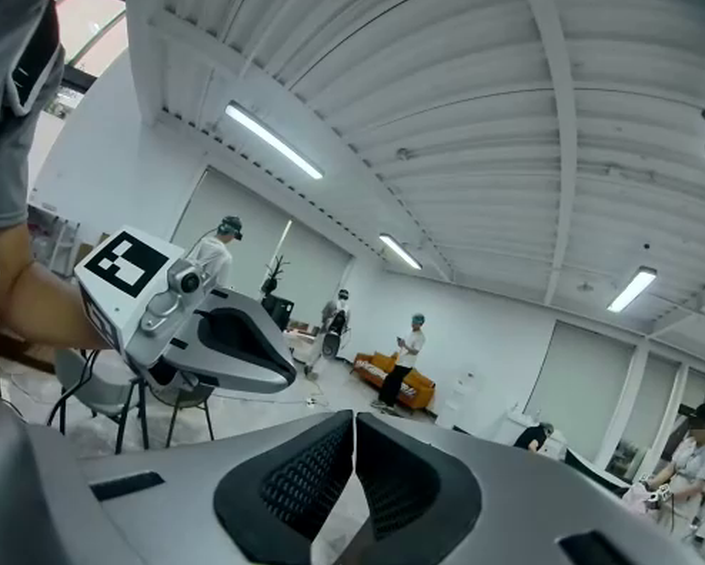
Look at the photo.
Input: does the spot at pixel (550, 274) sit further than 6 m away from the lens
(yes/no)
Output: No
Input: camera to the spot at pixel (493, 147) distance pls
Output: Approx. 1.29 m
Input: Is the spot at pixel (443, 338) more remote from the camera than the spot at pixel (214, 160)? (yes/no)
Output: Yes
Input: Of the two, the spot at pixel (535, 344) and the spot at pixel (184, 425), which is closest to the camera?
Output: The spot at pixel (184, 425)
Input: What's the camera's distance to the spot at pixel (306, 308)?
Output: Approx. 4.25 m
